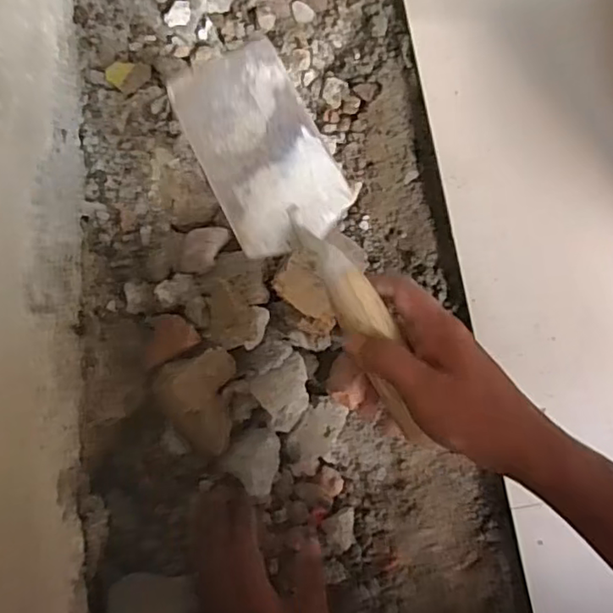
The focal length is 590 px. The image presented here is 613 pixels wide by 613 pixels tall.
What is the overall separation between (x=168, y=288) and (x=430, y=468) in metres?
0.292

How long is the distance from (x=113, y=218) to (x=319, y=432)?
0.898 feet

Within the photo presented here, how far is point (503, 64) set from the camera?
1.903 feet

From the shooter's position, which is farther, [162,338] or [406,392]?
[162,338]

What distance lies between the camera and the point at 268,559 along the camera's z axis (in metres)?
0.541

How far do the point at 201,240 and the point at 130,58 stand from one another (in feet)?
0.676

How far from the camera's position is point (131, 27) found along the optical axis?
582 millimetres

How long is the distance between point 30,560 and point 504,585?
394 millimetres

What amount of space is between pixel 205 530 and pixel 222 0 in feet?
1.755

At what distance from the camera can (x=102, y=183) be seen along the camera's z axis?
1.802 feet

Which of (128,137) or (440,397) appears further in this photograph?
(128,137)

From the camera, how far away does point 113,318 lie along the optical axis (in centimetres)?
54.0

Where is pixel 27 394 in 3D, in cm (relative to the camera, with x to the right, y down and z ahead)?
(-17.9, 5.5, 39.1)

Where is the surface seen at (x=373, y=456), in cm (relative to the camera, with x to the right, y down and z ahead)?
(6.3, 13.7, 56.4)

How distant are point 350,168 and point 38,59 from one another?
0.302 meters

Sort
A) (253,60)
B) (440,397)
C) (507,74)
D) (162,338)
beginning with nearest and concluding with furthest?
(440,397) < (253,60) < (162,338) < (507,74)

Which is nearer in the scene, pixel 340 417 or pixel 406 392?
pixel 406 392

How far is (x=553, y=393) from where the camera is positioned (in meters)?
0.549

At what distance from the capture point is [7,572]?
1.131ft

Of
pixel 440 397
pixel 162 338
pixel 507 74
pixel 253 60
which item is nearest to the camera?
pixel 440 397

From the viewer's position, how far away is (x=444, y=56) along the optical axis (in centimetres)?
58.3

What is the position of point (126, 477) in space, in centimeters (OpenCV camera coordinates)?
(-15.3, 14.4, 52.7)

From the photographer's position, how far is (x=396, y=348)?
367 millimetres
